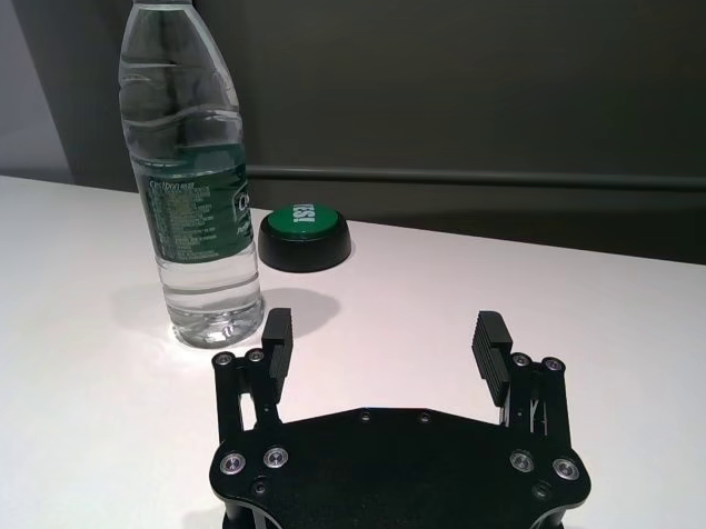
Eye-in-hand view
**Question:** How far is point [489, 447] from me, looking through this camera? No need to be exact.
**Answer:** around 4 inches

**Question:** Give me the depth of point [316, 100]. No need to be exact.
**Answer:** around 34 inches

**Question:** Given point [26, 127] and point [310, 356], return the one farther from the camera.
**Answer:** point [26, 127]

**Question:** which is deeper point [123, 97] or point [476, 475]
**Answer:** point [123, 97]

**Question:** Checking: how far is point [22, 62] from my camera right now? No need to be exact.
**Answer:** around 21 inches

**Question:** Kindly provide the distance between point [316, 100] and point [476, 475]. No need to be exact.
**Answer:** around 34 inches

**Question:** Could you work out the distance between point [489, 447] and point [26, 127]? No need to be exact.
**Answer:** around 27 inches

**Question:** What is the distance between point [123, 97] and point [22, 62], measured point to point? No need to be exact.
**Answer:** around 18 inches

